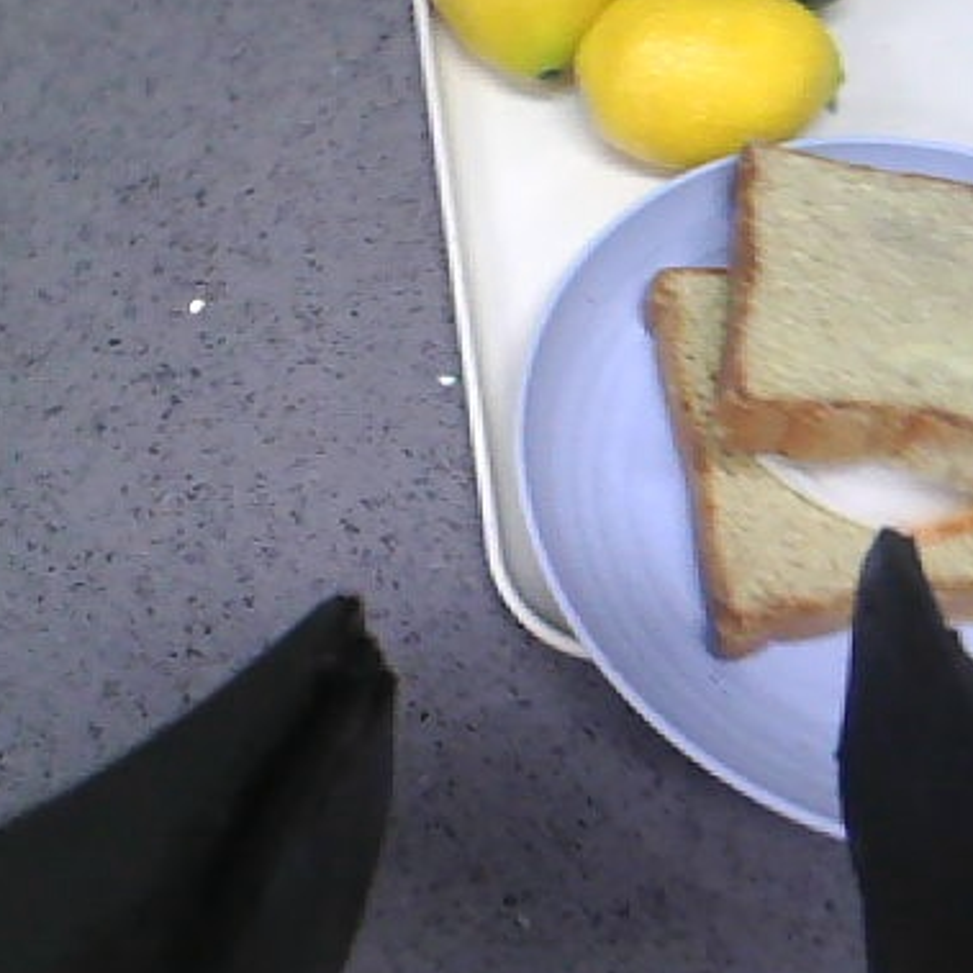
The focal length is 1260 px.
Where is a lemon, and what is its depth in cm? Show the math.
Pixel: (699, 68)
Endpoints: (584, 97), (824, 31)
Apparent span = sqrt((824 - 584)^2 + (97 - 31)^2) = 249 px
Physical span: about 7.5 cm
Distance from the camera = focal length * physical span / apparent span = 1260 * 7.5 / 249 = 38.0 cm
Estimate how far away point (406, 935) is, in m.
0.297
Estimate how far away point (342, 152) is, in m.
0.397
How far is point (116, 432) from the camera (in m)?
0.344
